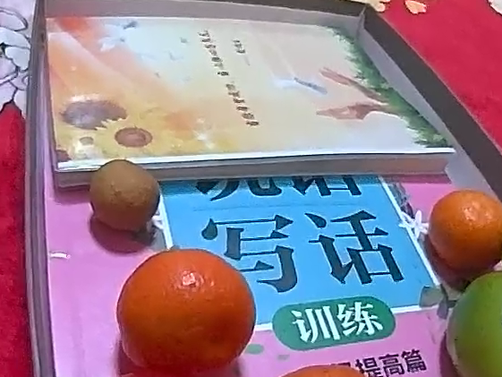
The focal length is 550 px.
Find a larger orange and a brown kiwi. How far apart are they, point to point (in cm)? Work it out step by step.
Larger orange: pixel (186, 311), depth: about 15.3 cm
Brown kiwi: pixel (121, 195), depth: about 19.9 cm
Difference across the image: about 4.5 cm
Depth difference = 19.9 - 15.3 = 4.6 cm
Distance = sqrt(difference across the image^2 + depth difference^2) = sqrt(4.5^2 + 4.6^2) = 6.4 cm
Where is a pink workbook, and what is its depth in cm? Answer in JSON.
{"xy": [307, 255], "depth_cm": 22.0}
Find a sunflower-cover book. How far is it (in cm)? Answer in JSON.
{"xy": [228, 96], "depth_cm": 27.1}
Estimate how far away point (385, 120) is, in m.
0.280
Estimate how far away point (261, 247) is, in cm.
21.9
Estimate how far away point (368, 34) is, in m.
0.348
